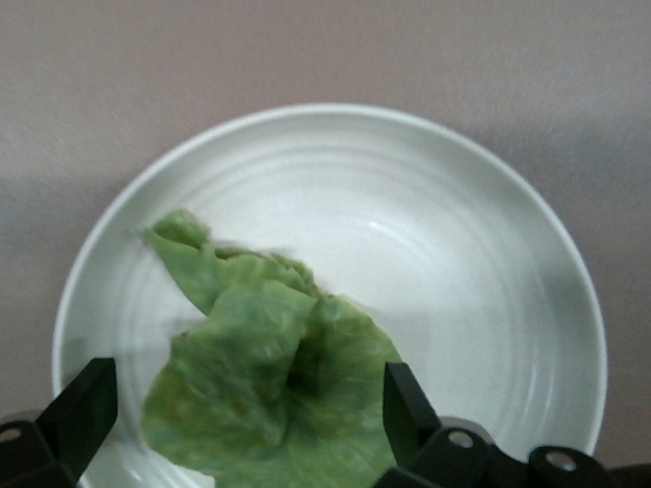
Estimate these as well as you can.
delta to the plate at x=486, y=255 (gripper frame) (inches; count right and down and forward as positive) = +4, -2, +1
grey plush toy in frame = 0
pixel of the wrinkled green lettuce = x=265, y=378
